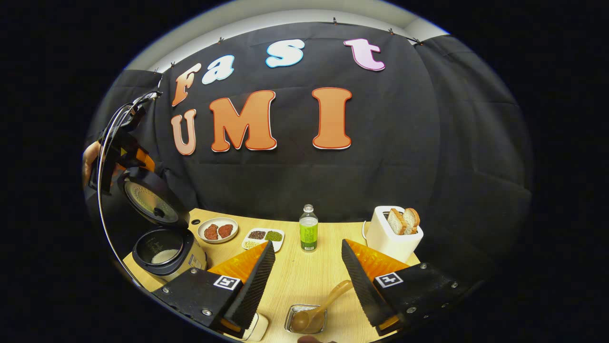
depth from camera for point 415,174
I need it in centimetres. 60.7 centimetres.
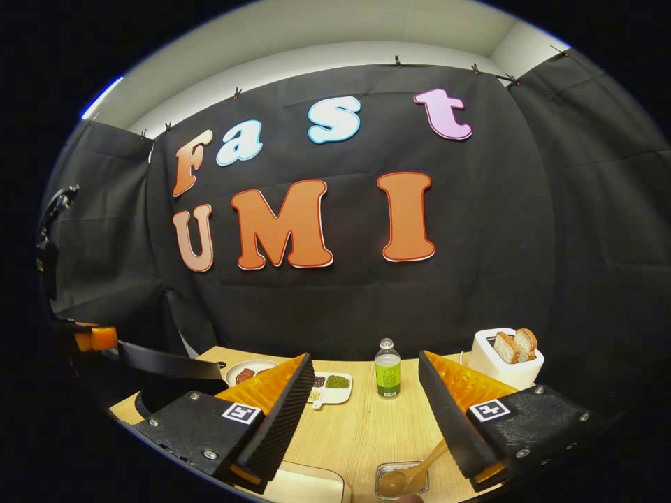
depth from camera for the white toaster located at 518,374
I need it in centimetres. 25.2 centimetres.
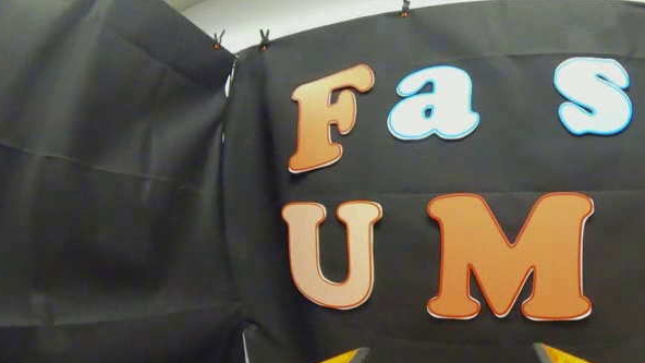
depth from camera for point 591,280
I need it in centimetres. 51.5 centimetres.
